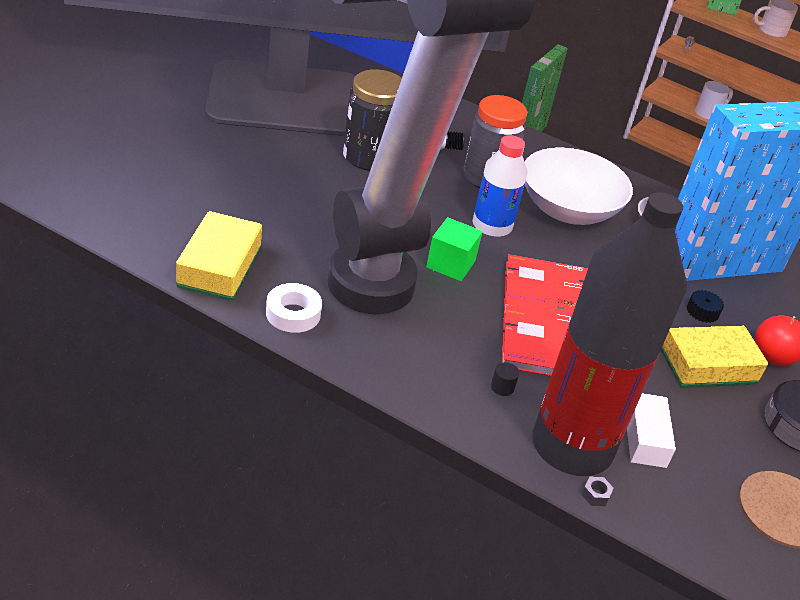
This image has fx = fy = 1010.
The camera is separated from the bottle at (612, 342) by 0.91 metres.
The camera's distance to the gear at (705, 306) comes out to 1.23 metres.
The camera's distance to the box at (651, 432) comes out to 1.04 metres.
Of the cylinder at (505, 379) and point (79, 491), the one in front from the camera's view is the cylinder at (505, 379).
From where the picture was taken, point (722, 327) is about 1.18 metres away.
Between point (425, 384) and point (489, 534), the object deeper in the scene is point (489, 534).
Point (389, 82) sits 1.33 metres from the camera.
